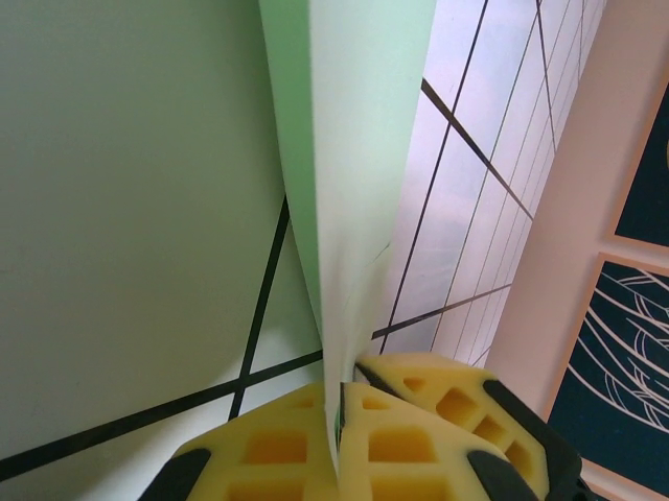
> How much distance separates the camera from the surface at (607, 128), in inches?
25 in.
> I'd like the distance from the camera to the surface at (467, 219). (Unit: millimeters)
264 mm, roughly.
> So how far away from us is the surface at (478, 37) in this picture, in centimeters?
Looks like 18 cm.
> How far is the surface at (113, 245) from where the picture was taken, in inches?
Roughly 3 in.
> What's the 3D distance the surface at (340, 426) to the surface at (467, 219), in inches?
My estimate is 9 in.
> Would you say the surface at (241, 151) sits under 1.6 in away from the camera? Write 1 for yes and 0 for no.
0
